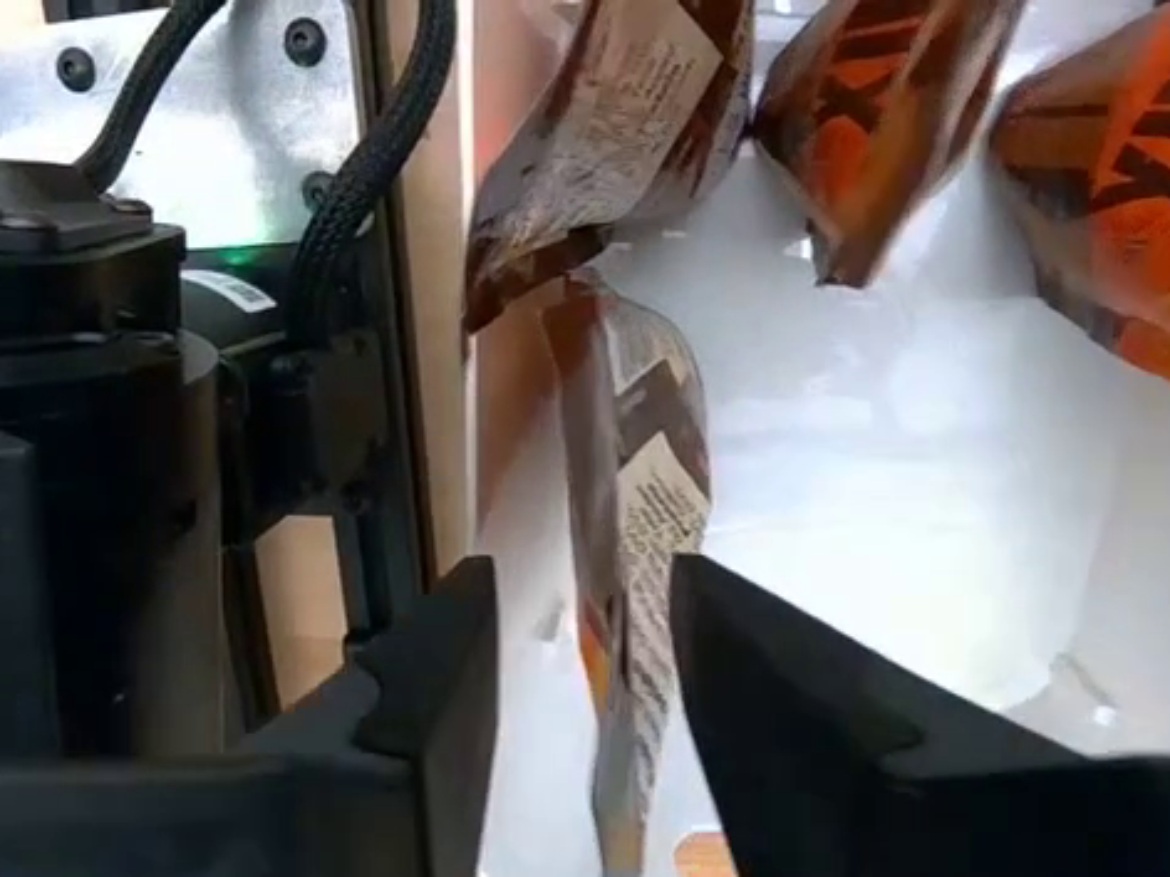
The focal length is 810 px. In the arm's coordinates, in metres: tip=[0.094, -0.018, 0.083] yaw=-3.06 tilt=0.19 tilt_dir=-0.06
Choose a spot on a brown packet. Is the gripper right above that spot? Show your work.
Brown packet: pixel (1141, 132)
Going straight down, the gripper lands at: (613, 416)
Error right in the picture ~ 0.080 m
Error up in the picture ~ 0.061 m
Picture right, in the arm's axes = (cos(yaw), sin(yaw)) = (cos(-3.06), sin(-3.06)) = (-0.997, -0.082)
Picture up, in the arm's axes = (-sin(yaw), cos(yaw)) = (0.082, -0.997)
Move = error right * picture right + error up * picture up = 0.080 * (-0.997, -0.082) + 0.061 * (0.082, -0.997) = (-0.075, -0.067) m
New position = tip + move = (0.094, -0.018) + (-0.075, -0.067) = (0.019, -0.085) m
Length of the move = sqrt((-0.075)**2 + (-0.067)**2) = 0.101 m
Lined up (within 0.02 m)? 0.101 >= 0.02, so no
